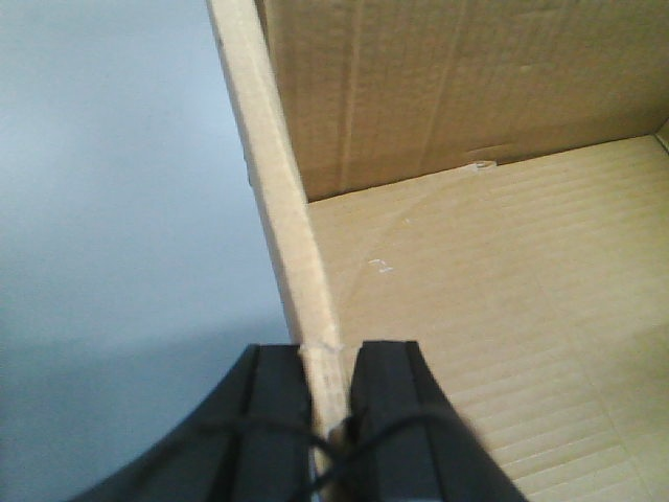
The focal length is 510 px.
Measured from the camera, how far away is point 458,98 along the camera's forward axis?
30.0 centimetres

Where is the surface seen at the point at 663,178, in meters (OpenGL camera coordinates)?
(0.237, 0.036, -0.362)

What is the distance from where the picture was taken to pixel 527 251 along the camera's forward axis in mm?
330

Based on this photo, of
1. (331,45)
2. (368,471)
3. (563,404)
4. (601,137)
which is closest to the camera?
(368,471)

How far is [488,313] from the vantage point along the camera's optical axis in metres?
0.306

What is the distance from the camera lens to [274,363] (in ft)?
0.331

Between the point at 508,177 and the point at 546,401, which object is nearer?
the point at 546,401

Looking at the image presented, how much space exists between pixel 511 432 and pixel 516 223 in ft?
0.429

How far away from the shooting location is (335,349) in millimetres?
100

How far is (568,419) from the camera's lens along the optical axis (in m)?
0.281

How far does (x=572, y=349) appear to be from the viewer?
0.299 meters

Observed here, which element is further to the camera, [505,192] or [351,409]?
[505,192]

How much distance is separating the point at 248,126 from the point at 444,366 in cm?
22.2

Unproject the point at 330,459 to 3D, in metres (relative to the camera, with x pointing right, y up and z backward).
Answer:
(0.001, -0.038, -0.087)

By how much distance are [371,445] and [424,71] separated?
23.2cm

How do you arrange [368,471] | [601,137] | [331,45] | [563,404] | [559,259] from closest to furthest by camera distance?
[368,471], [331,45], [563,404], [559,259], [601,137]

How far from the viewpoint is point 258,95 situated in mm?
122

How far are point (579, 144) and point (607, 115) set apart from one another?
0.097ft

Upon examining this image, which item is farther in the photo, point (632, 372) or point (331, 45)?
point (632, 372)

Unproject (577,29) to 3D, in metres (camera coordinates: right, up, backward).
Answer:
(0.135, 0.106, -0.274)

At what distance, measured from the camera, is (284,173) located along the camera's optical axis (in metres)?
0.114

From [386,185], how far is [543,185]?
0.107m

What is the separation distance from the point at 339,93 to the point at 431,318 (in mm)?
140
